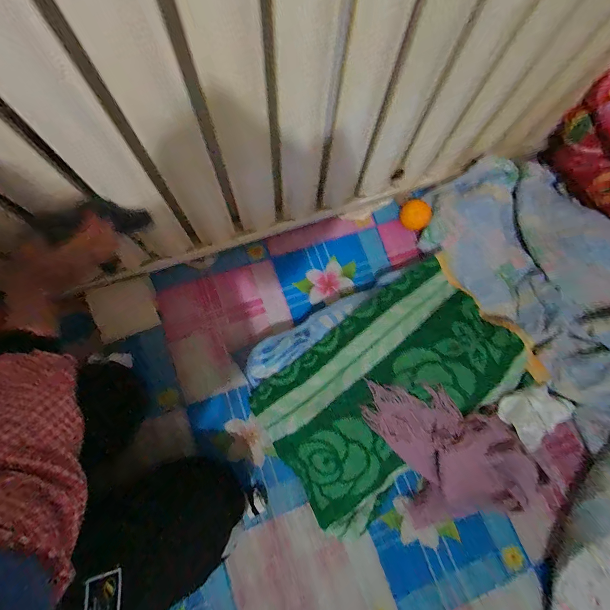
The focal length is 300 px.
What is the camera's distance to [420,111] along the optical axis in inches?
18.29

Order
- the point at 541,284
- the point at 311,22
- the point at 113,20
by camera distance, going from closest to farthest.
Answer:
the point at 113,20
the point at 311,22
the point at 541,284

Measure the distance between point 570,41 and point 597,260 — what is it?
387 mm

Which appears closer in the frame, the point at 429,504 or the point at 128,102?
the point at 128,102

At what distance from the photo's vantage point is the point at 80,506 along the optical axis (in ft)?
0.99

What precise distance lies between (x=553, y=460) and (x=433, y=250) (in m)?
0.46

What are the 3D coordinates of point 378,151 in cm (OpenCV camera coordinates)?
(12.9, -26.9, 52.0)

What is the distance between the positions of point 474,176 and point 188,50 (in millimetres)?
597

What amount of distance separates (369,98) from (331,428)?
0.51 m

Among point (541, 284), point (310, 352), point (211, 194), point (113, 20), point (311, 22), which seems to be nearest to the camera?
point (113, 20)

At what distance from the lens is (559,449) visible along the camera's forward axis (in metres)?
0.57

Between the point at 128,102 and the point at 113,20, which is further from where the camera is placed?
the point at 128,102

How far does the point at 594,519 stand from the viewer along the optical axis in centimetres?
55.2

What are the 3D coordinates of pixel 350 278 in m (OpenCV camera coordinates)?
(0.102, -0.060, 0.668)

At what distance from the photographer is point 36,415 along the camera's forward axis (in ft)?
1.02

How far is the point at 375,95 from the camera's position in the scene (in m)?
0.42

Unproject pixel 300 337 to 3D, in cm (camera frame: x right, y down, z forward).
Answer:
(-0.9, 6.2, 56.9)

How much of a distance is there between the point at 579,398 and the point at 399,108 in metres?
0.66

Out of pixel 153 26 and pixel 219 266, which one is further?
pixel 219 266

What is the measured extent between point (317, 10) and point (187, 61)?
5.72 inches

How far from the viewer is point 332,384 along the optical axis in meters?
0.52

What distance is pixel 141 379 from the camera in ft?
1.89

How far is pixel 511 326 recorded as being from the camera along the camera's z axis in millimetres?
592
